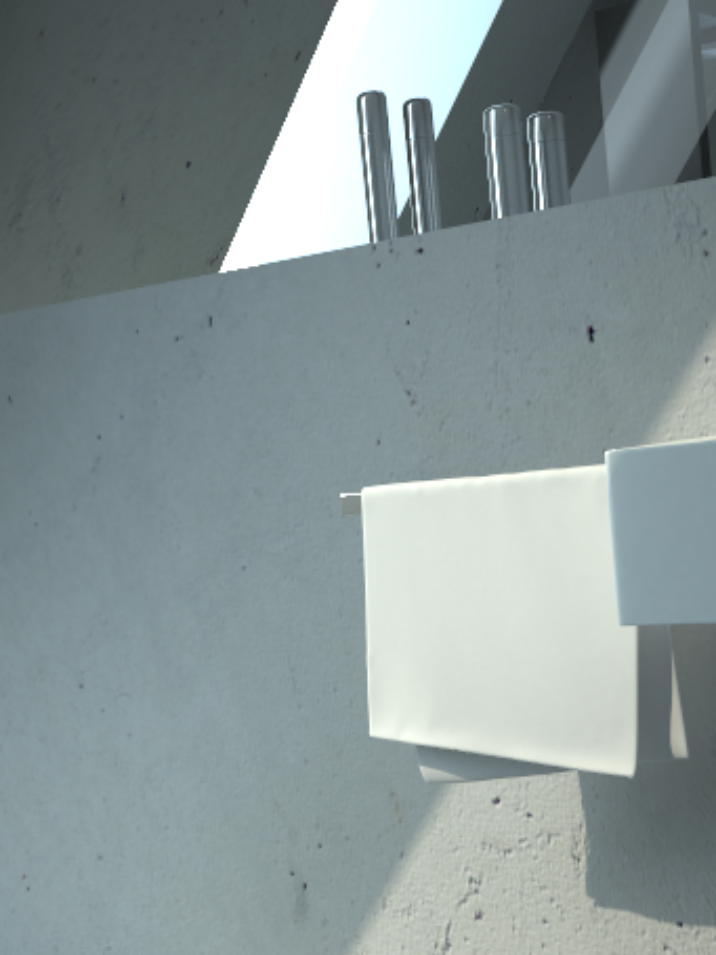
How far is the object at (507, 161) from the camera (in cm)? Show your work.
Endpoints: (501, 102), (511, 216)
Actual size ≈ 16.4 cm
Size in pixels = √((511 - 501)² + (216 - 102)²) = 114 px
Focal length ≈ 1860 px
Depth = focal length × actual size / size in pixels = 1860 × 16.4 / 114 = 267.6 cm
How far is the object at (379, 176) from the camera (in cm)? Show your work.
Endpoints: (370, 90), (384, 241)
Actual size ≈ 22.9 cm
Size in pixels = √((384 - 370)² + (241 - 90)²) = 152 px
Depth = focal length × actual size / size in pixels = 1860 × 22.9 / 152 = 280.2 cm
